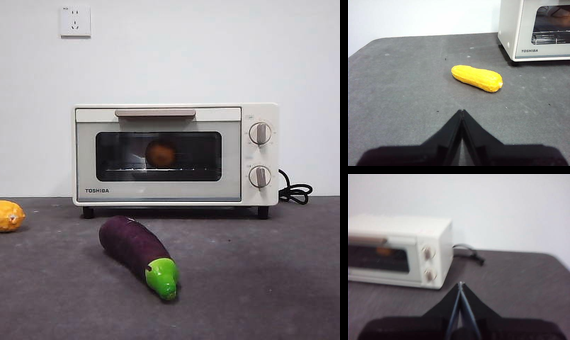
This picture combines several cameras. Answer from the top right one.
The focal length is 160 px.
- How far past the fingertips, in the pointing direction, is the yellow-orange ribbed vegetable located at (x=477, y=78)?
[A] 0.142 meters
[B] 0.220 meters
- [B]
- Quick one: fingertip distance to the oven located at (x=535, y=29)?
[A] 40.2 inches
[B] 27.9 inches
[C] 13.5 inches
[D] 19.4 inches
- [C]
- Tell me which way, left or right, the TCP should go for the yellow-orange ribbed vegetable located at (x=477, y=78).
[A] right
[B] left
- [A]
